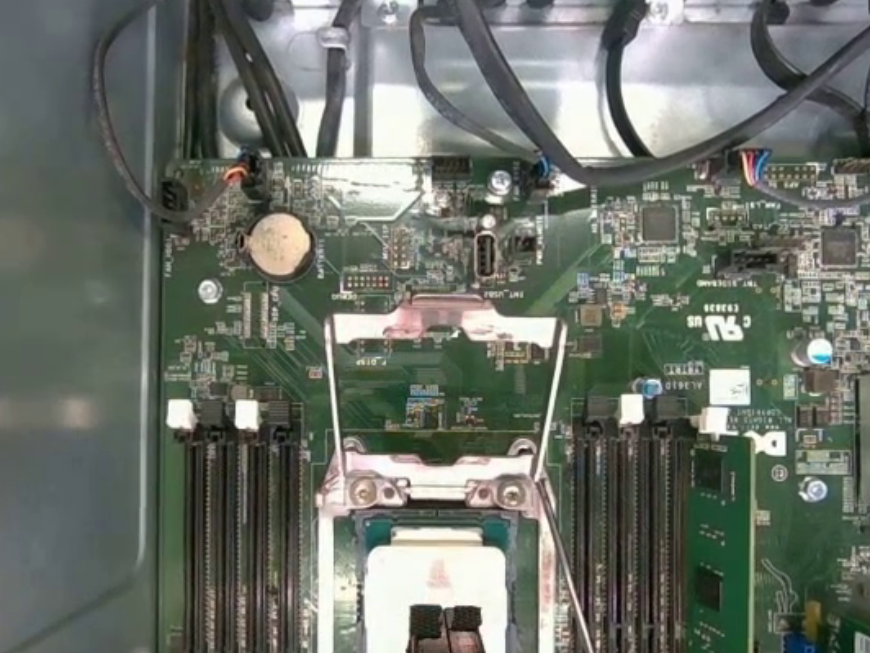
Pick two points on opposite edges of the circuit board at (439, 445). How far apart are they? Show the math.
True span ≈ 22.2 cm
Opposite edges: (162, 443), (855, 449)
Span in the image = √((855 − 162)² + (449 − 443)²) = 693 px
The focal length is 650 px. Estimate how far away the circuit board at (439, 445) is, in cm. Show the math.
Depth = focal length × true span ÷ span in the image = 650 × 22.2 ÷ 693 = 20.8 cm
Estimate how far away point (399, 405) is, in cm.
21.0
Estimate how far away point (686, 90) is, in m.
0.223
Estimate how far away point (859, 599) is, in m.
0.181
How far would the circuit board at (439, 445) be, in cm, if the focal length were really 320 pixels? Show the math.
Depth = focal length × true span ÷ span in the image = 320 × 22.2 ÷ 693 = 10.3 cm
